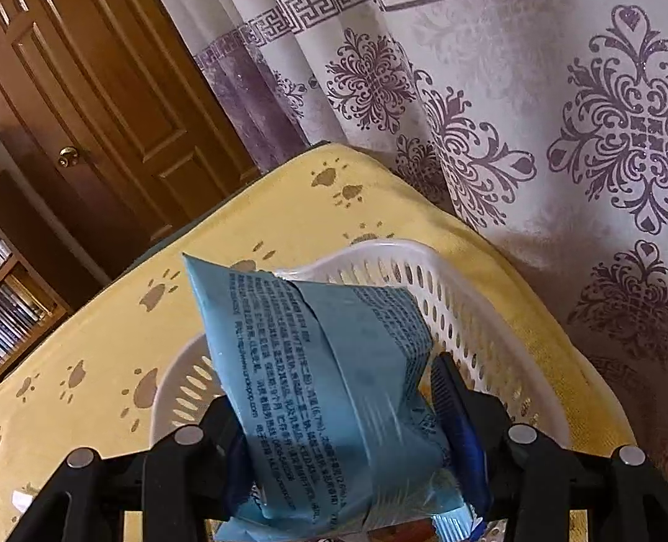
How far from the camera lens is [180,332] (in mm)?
345

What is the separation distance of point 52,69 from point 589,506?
59.68 inches

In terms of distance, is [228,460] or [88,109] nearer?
[228,460]

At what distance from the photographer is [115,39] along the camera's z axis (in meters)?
0.932

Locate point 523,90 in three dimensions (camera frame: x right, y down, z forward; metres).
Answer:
(0.093, -0.090, 0.157)

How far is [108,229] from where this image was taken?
4.186 feet

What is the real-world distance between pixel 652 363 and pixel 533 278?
0.169 meters

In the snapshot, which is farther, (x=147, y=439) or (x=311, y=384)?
(x=147, y=439)

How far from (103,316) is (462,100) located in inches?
19.29

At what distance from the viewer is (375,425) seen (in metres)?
0.085

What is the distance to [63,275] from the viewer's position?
1.141 m

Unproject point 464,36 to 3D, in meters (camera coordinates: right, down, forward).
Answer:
(0.061, -0.112, 0.149)

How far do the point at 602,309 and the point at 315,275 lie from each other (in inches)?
10.15

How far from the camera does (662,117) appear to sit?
137 millimetres

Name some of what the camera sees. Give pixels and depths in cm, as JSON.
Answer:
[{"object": "white basket", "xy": [468, 315], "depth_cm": 14.8}, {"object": "blue snack packet", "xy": [326, 394], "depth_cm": 8.8}]

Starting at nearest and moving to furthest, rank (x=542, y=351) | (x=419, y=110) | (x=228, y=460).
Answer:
(x=228, y=460) < (x=542, y=351) < (x=419, y=110)

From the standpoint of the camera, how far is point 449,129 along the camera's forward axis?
0.682 feet

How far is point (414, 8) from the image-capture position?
155 millimetres
